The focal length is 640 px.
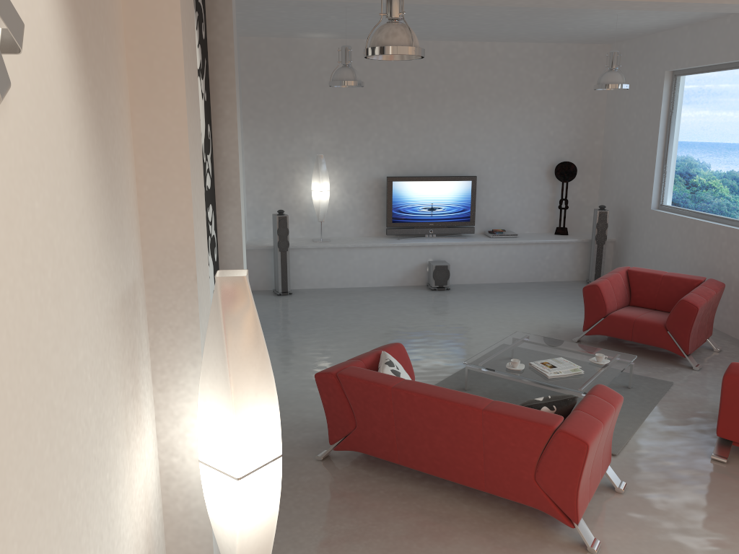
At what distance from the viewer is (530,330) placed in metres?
7.40

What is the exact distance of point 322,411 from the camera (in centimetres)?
528

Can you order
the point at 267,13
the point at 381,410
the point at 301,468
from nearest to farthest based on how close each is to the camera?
the point at 381,410
the point at 301,468
the point at 267,13

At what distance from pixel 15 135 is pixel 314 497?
324cm

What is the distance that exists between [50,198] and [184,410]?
1331 millimetres

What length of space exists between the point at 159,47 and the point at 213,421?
1366 mm

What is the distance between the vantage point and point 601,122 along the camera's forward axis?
32.4 ft

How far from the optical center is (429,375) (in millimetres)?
6048

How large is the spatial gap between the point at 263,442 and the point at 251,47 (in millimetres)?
7728

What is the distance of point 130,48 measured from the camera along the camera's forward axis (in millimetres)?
2287

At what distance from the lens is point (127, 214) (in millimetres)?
2245

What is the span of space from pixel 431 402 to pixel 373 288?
18.2ft

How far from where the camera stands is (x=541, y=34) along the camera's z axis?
8.66 m

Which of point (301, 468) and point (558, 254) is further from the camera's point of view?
point (558, 254)

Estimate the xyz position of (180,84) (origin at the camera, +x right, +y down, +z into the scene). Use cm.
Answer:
(-69, -70, 234)

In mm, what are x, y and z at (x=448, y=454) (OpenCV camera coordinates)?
(478, 1071, 3869)

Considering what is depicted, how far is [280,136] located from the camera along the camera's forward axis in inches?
366

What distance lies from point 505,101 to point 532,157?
964mm

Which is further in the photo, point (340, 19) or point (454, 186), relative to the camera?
point (454, 186)

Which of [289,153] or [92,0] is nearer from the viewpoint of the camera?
[92,0]

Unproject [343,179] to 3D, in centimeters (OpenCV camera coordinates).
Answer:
(-39, -145, 956)

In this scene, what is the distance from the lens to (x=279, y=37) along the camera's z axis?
29.3ft

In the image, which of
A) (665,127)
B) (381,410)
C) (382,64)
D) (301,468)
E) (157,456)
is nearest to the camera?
(157,456)
